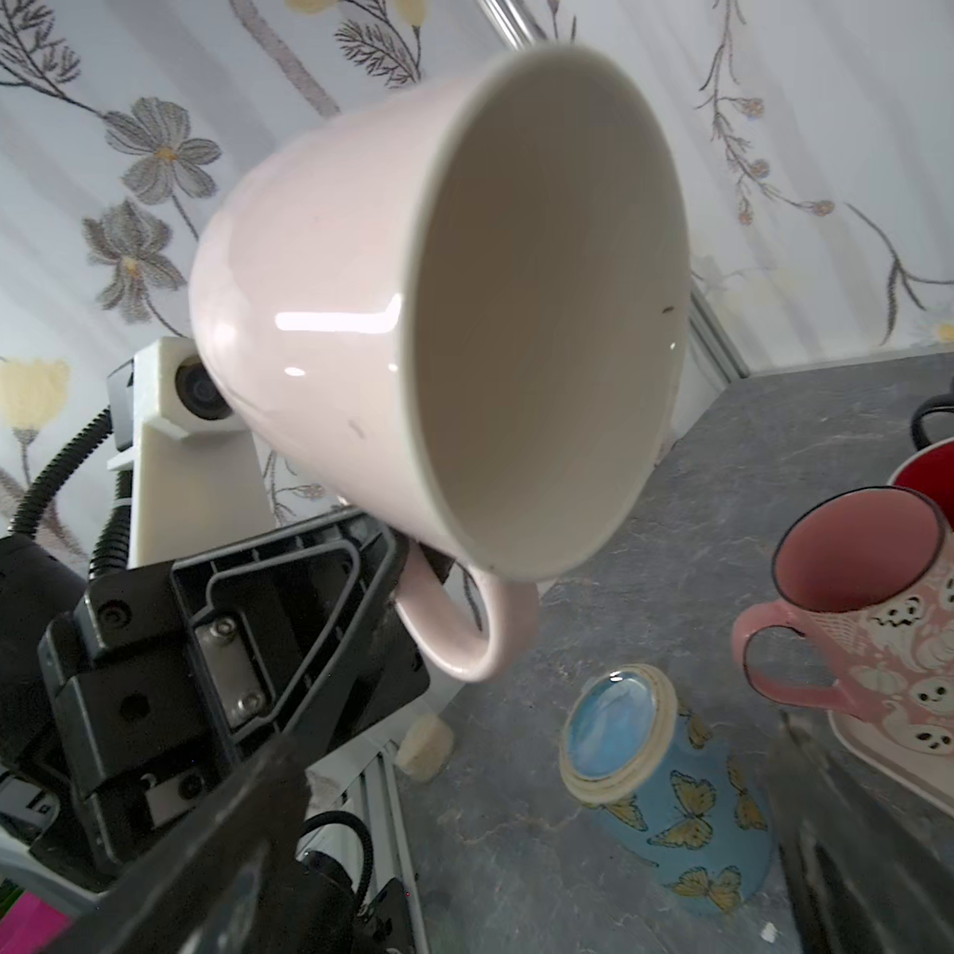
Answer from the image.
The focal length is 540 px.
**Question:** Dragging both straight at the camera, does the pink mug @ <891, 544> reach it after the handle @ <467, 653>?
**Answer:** Yes.

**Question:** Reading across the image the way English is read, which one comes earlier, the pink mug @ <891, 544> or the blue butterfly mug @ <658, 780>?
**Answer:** The blue butterfly mug.

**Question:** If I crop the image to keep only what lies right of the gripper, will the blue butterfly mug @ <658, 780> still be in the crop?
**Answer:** Yes.

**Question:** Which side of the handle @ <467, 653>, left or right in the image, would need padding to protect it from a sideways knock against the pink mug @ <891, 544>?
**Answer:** Right.

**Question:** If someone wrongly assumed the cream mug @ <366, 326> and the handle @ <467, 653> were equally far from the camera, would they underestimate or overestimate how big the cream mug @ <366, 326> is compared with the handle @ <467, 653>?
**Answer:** Overestimate.

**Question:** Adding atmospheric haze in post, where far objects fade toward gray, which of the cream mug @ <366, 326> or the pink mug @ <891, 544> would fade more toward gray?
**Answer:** The pink mug.

